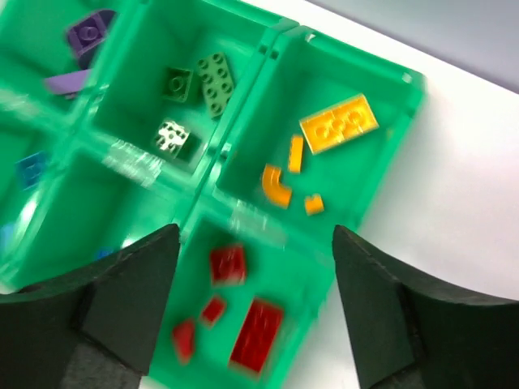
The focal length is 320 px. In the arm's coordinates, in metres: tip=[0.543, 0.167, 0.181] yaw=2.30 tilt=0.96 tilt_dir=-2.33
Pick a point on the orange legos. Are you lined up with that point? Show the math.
Orange legos: at (340, 123)
Spot straight below the gripper: (275, 227)
Offset right in the image ≈ 0.054 m
Offset up in the image ≈ 0.094 m
Image right, in the arm's axes = (cos(yaw), sin(yaw)) = (cos(2.30), sin(2.30)) = (-0.666, 0.746)
Image up, in the arm's axes = (-sin(yaw), cos(yaw)) = (-0.746, -0.666)
Move = offset right * image right + offset up * image up = 0.054 * (-0.666, 0.746) + 0.094 * (-0.746, -0.666) = (-0.106, -0.022) m
New position = tip + move = (0.543, 0.167) + (-0.106, -0.022) = (0.437, 0.145) m
Distance to move = sqrt((-0.106)^2 + (-0.022)^2) = 0.108 m
Lined up (within 0.02 m)? 0.108 >= 0.02, so no
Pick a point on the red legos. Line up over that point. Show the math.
Red legos: at (255, 332)
Spot straight below the gripper: (275, 227)
Offset right in the image ≈ -0.024 m
Offset up in the image ≈ -0.098 m
Image right, in the arm's axes = (cos(yaw), sin(yaw)) = (cos(2.30), sin(2.30)) = (-0.666, 0.746)
Image up, in the arm's axes = (-sin(yaw), cos(yaw)) = (-0.746, -0.666)
Move = offset right * image right + offset up * image up = -0.024 * (-0.666, 0.746) + (-0.098) * (-0.746, -0.666) = (0.089, 0.047) m
New position = tip + move = (0.543, 0.167) + (0.089, 0.047) = (0.632, 0.214) m
Distance to move = sqrt(0.089^2 + 0.047^2) = 0.101 m
Lined up before the move (within 0.02 m)? 0.101 >= 0.02, so no
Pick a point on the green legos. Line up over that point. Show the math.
Green legos: at (215, 77)
Spot straight below the gripper: (275, 227)
Offset right in the image ≈ -0.067 m
Offset up in the image ≈ 0.148 m
Image right, in the arm's axes = (cos(yaw), sin(yaw)) = (cos(2.30), sin(2.30)) = (-0.666, 0.746)
Image up, in the arm's axes = (-sin(yaw), cos(yaw)) = (-0.746, -0.666)
Move = offset right * image right + offset up * image up = -0.067 * (-0.666, 0.746) + 0.148 * (-0.746, -0.666) = (-0.066, -0.149) m
New position = tip + move = (0.543, 0.167) + (-0.066, -0.149) = (0.477, 0.018) m
Distance to move = sqrt((-0.066)^2 + (-0.149)^2) = 0.163 m
Lined up before the move (within 0.02 m)? 0.163 >= 0.02, so no
